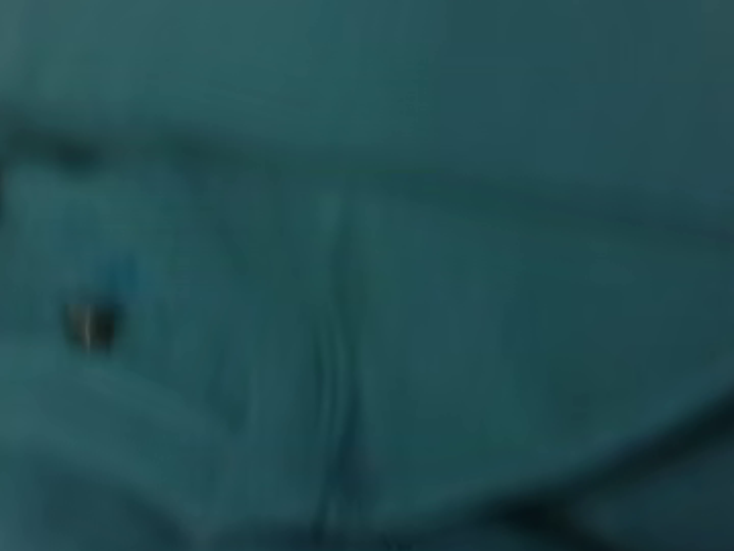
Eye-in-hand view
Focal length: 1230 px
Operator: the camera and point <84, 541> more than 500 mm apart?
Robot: Nope
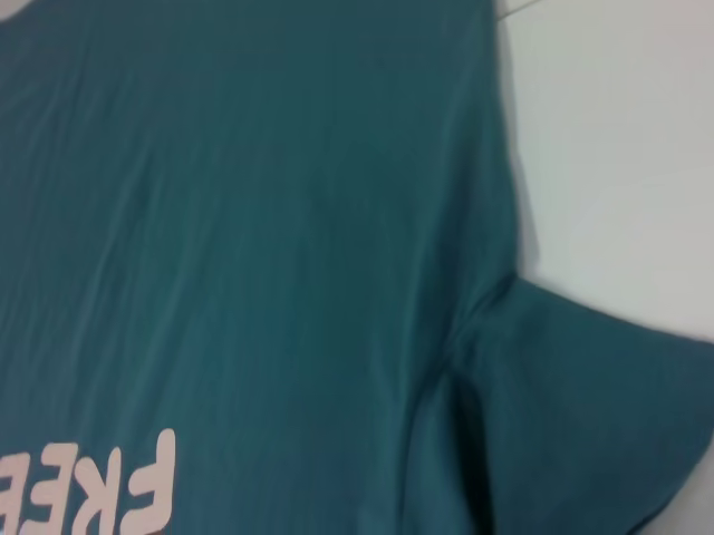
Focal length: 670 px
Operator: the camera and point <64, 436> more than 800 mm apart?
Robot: Nope
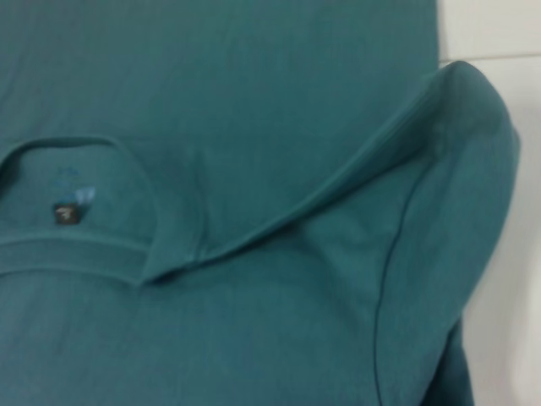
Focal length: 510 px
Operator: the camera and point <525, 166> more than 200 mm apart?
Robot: Yep
